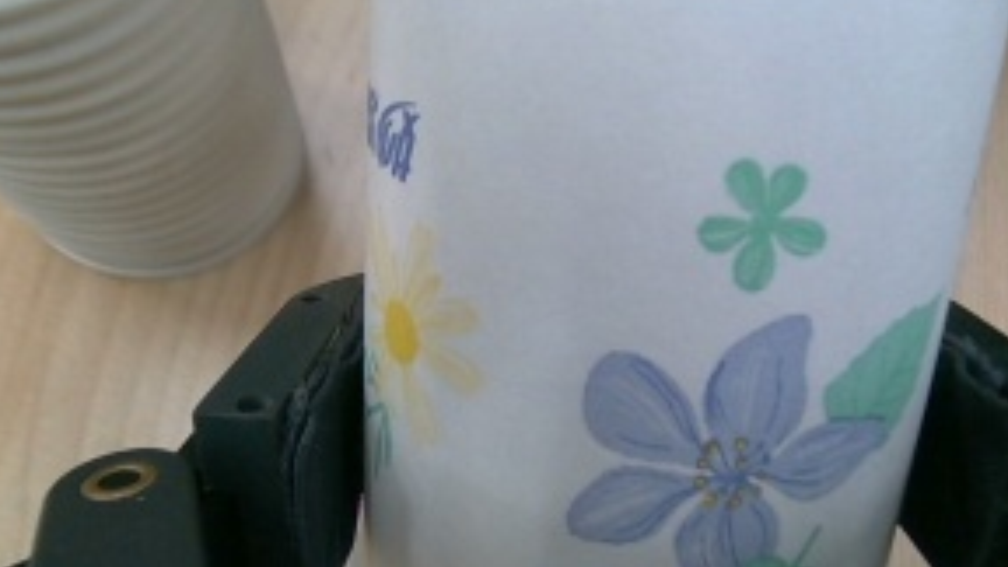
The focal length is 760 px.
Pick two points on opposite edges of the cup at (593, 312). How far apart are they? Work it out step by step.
True span ≈ 5.3 cm
Edge pixels: (368, 305), (938, 325)
Apparent span = √((938 − 368)² + (325 − 305)²) = 570 px
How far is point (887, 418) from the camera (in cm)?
6.8
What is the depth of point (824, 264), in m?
0.060
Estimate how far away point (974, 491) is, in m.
0.076
